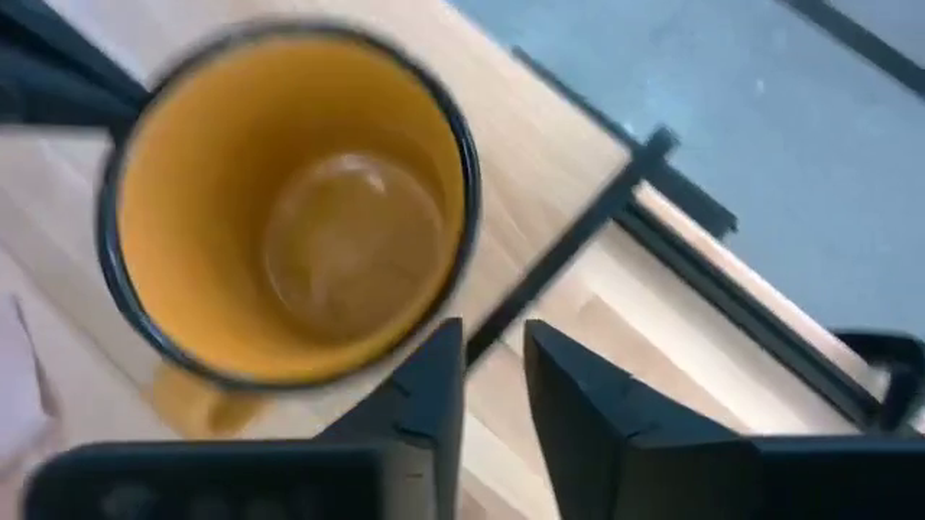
Compute the lateral displacement of the yellow mug from the center of the fingertips. No need to be exact.
left 9 centimeters
depth of the yellow mug
No need to be exact.
21 centimeters
